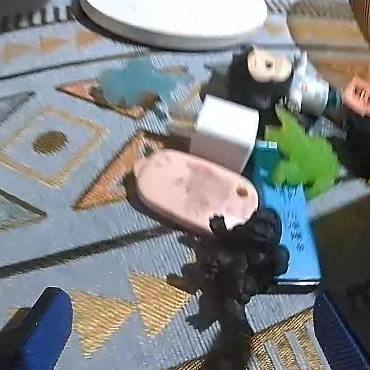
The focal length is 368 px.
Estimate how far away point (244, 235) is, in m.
0.139
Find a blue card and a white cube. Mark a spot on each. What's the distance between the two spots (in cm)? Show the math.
Blue card: at (289, 226), depth ≈ 16.0 cm
White cube: at (224, 134), depth ≈ 16.8 cm
Gap in the image plane ≈ 5.1 cm
Depth gap = 16.8 - 16.0 = 0.8 cm
Straight-line distance = sqrt(gap in the image plane^2 + depth gap^2) = sqrt(5.1^2 + 0.8^2) = 5.2 cm
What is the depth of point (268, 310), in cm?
14.9
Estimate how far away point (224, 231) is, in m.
0.143
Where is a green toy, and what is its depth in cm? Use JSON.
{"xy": [304, 155], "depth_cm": 17.0}
